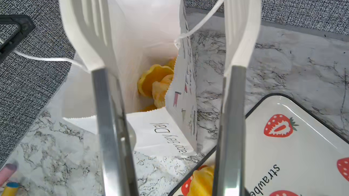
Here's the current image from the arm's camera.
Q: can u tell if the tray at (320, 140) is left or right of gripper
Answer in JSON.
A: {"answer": "right"}
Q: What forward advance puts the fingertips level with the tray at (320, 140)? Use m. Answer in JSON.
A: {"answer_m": 0.207}
